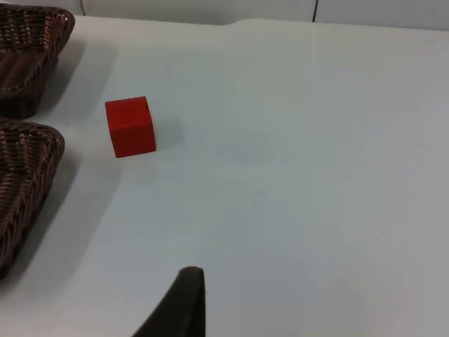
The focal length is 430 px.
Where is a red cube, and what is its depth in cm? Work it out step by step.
Position in the image: (130, 126)
Edges: (126, 99), (135, 154)
Size in the image = √((135 - 126)² + (154 - 99)²) = 56 px
Physical size ≈ 6.7 cm
Distance from the camera = focal length × physical size / size in the image = 430 × 6.7 / 56 = 51.4 cm
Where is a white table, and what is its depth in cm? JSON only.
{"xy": [295, 154], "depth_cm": 52.5}
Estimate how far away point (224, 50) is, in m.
0.666
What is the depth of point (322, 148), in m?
0.532
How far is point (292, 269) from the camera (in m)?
0.422
